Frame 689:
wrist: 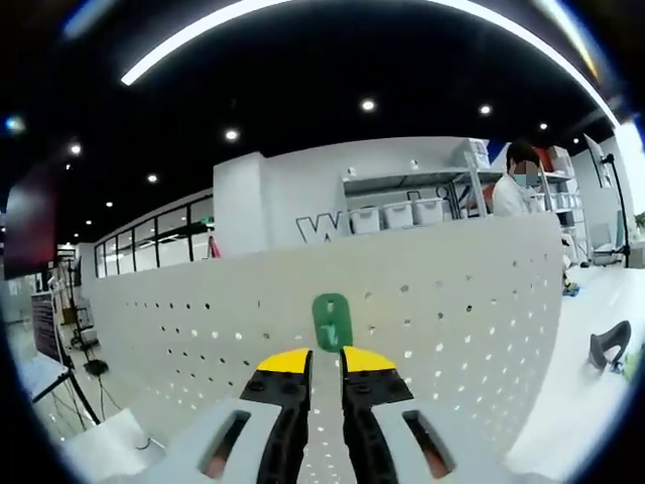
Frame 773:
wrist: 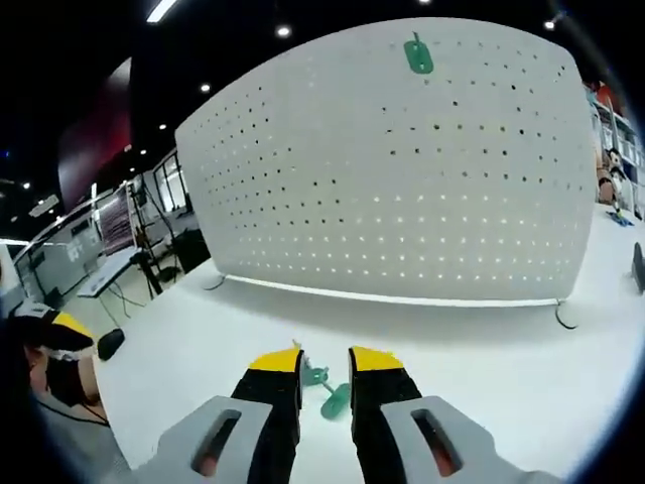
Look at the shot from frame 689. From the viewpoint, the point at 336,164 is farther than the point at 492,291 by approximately 2.5 m.
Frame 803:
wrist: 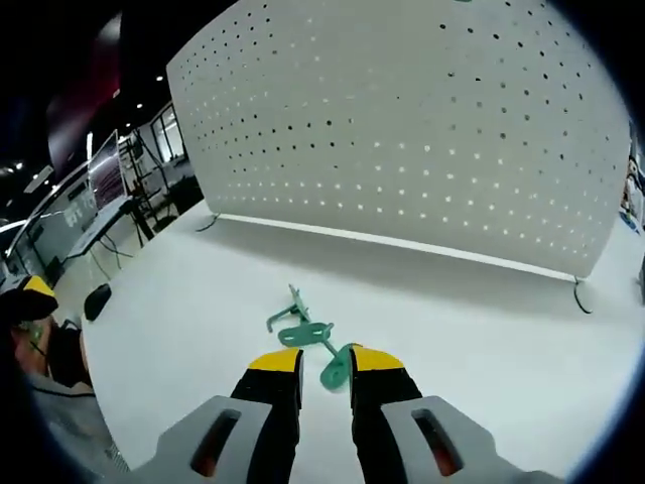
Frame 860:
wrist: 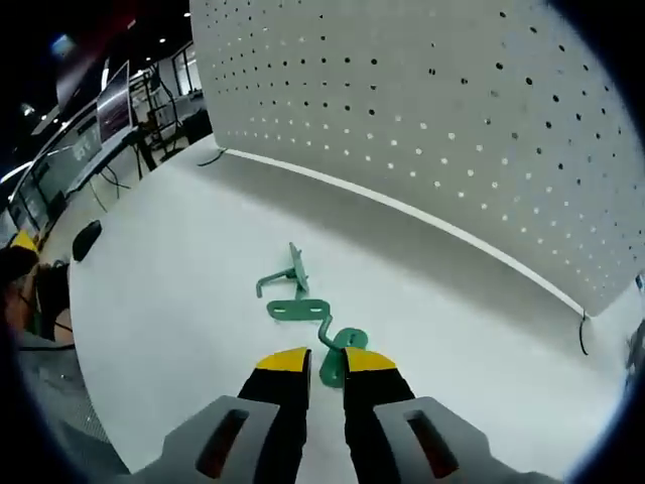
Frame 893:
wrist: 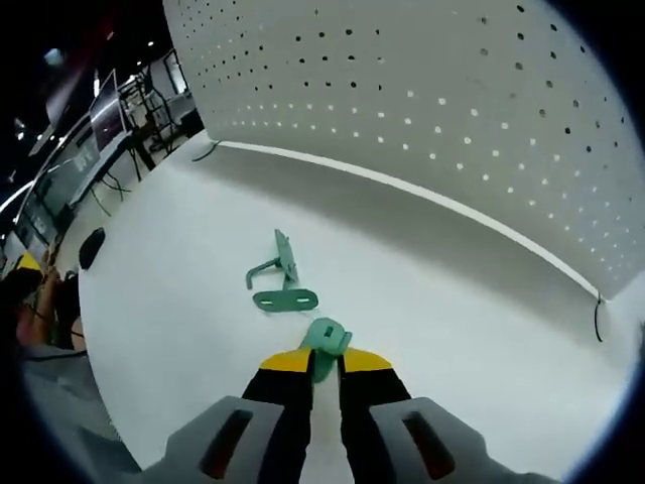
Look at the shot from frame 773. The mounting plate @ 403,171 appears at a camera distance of 0.2 m.
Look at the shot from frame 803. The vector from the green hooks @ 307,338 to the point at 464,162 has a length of 0.2 m.
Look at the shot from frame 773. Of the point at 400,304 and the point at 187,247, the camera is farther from the point at 187,247.
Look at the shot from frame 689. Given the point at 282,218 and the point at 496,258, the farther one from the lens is the point at 282,218.
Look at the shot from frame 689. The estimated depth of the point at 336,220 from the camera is 2.6 m.
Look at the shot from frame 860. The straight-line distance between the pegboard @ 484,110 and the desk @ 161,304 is 0.3 m.
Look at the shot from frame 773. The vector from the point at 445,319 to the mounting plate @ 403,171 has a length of 0.2 m.
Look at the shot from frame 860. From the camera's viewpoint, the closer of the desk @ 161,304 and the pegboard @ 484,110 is the pegboard.
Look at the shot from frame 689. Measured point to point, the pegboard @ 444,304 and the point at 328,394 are 0.1 m apart.
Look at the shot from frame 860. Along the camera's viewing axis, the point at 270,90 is 0.2 m out.
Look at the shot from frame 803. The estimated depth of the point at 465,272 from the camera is 0.2 m.
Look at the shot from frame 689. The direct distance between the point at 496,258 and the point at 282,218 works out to 2.7 m.
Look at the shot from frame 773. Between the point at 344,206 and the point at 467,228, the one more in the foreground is the point at 467,228.
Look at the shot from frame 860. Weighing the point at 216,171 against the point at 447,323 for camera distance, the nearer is the point at 447,323.
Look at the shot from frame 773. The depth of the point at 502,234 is 0.2 m.
